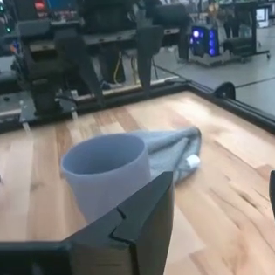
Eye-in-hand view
Of the two, the table at <246, 205> and the spot at <142, 127>, which one is farther back? Use a full sentence. -> For the table at <246, 205> versus the spot at <142, 127>, the deeper object is the spot at <142, 127>.
How far off is the spot at <217, 20> from whoever took this picture in centimetres? Use a full sentence. -> The z-distance from the camera to the spot at <217, 20> is 457.7 centimeters.
Could you estimate how far the blue-grey mug at <105, 179> is from the camera in centimetres? Use a full sentence. -> The blue-grey mug at <105, 179> is at a depth of 27.4 centimeters.
Say the depth of the spot at <236, 37>. Use centimetres. Use a full sentence. -> The spot at <236, 37> appears at a camera distance of 452.7 centimeters.
Is the spot at <47, 100> nearer to the point the photo was taken from than the spot at <263, 0>? Write 1 for yes and 0 for no. -> 1
